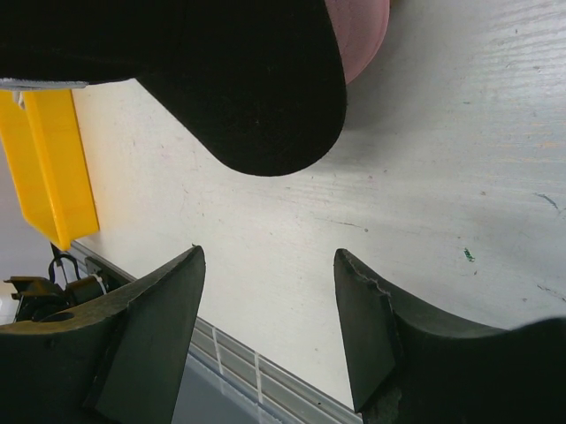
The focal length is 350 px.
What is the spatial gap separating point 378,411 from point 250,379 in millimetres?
323

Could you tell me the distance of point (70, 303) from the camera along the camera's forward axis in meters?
0.55

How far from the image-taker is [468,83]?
16.4 centimetres

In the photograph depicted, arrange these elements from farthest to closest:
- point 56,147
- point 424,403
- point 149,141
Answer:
point 56,147 → point 149,141 → point 424,403

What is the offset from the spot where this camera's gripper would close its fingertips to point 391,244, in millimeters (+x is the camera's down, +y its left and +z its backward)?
(0, -74, -66)

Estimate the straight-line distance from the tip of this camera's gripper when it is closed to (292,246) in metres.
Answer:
0.13

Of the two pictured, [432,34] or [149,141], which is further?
[149,141]

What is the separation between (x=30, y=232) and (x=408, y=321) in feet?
3.05

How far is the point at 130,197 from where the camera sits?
465mm

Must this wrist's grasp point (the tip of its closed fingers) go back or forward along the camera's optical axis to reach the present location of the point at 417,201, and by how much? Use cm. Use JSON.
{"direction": "forward", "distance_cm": 4.7}

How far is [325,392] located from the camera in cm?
29.5

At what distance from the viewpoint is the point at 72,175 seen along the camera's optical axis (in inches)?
20.98

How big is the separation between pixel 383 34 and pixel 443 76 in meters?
0.04

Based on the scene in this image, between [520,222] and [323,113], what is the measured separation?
0.362 ft

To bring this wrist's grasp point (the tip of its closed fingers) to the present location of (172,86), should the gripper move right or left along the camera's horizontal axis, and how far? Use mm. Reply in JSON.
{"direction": "left", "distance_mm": 39}

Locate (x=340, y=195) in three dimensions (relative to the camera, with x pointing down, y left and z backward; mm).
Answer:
(-14, -38, -231)

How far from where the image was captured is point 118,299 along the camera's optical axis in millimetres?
89

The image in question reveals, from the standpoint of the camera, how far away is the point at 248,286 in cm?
33.0

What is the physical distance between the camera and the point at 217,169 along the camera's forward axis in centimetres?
31.6

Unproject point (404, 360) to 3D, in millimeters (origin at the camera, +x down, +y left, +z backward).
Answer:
(28, -23, -66)

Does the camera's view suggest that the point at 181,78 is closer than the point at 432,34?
Yes

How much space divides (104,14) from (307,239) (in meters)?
0.19

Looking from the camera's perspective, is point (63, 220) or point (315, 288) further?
point (63, 220)

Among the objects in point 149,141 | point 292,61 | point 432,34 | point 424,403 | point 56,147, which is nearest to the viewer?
point 424,403

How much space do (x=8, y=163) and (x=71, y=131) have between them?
33.5cm

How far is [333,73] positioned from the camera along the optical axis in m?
0.12

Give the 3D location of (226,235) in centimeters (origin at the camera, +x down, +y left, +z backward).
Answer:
(1.7, 5.4, -33.4)
